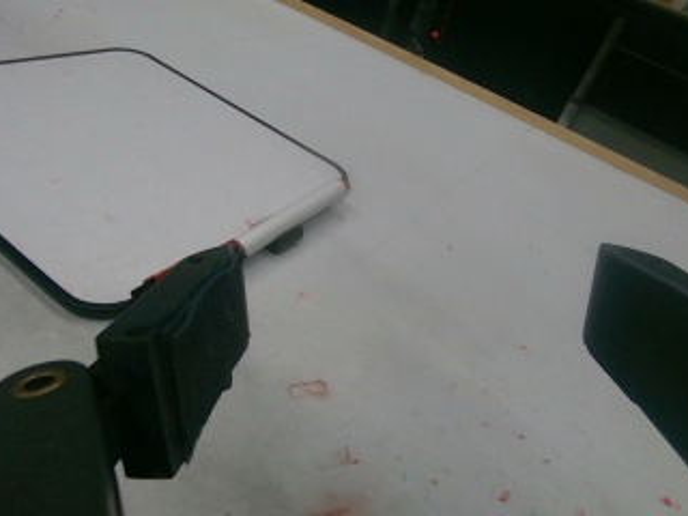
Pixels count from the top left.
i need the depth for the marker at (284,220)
roughly 21.6cm

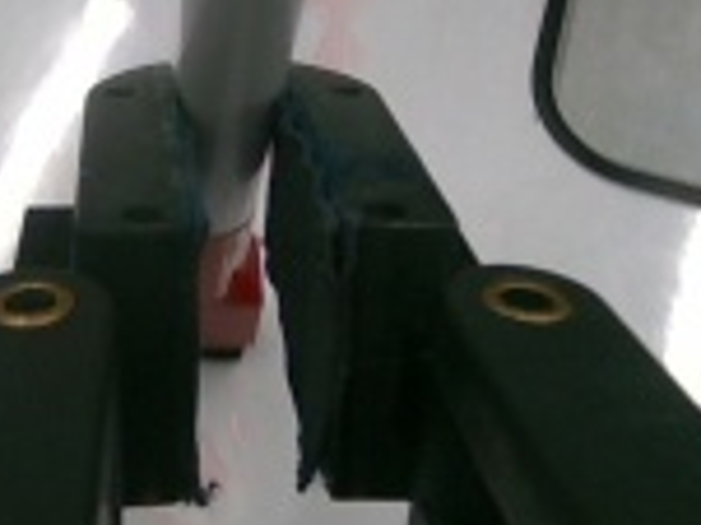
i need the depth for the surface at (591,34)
roughly 19.4cm

